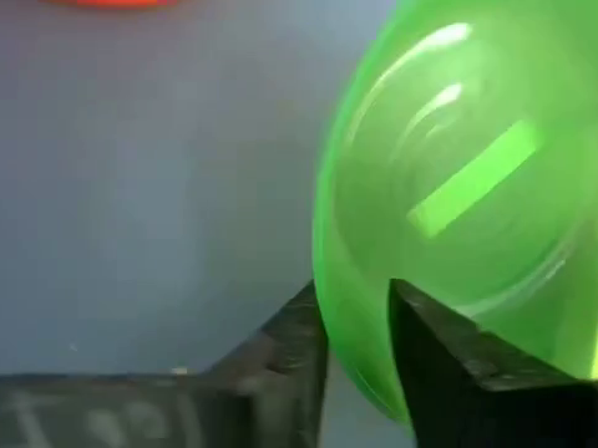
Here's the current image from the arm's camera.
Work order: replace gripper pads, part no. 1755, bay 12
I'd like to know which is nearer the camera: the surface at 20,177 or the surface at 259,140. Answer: the surface at 20,177
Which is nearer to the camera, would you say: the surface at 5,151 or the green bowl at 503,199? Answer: the surface at 5,151
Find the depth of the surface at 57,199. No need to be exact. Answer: 10 cm
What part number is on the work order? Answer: Part no. 1755
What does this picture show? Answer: A close view of a bright green bowl with a lighter green block inside it, with dark gripper fingers at the bowl's rim.
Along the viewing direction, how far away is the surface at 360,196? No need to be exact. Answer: 12 cm
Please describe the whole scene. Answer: A shiny green bowl sits on a plain grayish-blue surface, holding a lighter green rectangular piece. Dark gripper fingers reach in from the bottom, one on each side of the bowl's rim. Part of something red-orange shows at the top edge, and the image is rather blurry.
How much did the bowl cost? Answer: The photo can't tell me that.
